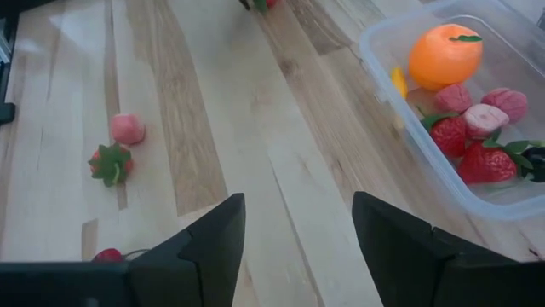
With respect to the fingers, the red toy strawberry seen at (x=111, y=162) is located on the left.
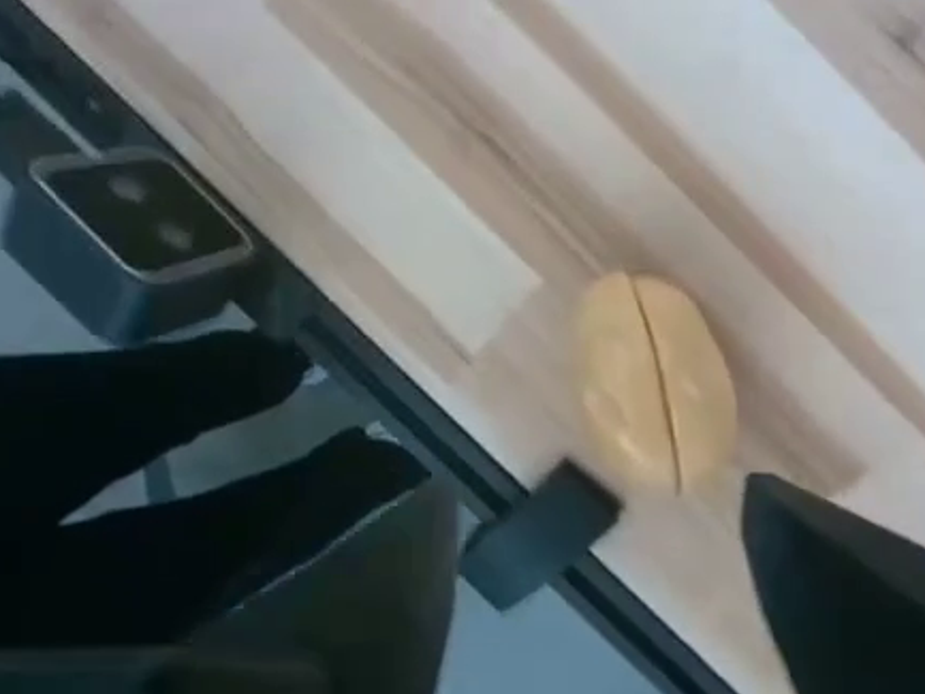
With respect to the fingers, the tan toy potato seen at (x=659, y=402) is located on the right.
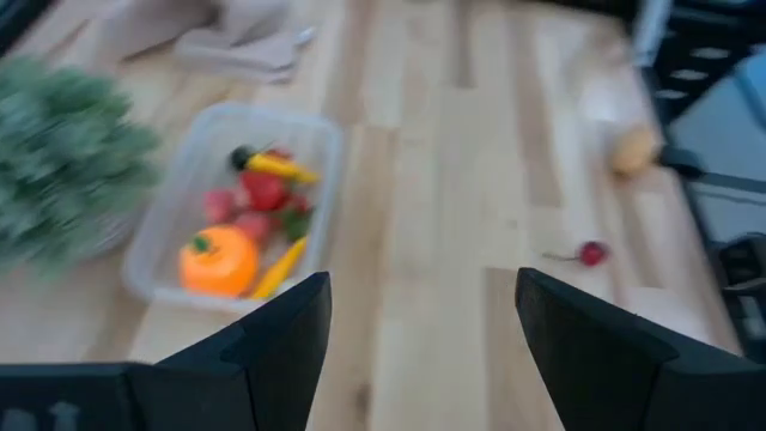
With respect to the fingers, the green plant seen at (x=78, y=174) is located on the left.
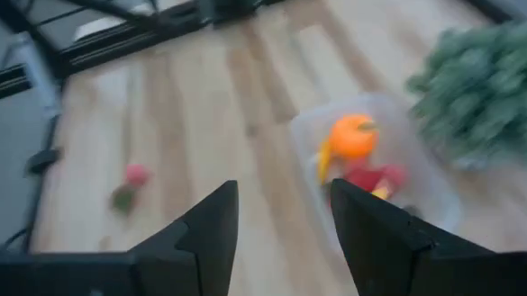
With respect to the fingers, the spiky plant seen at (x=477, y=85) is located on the right.
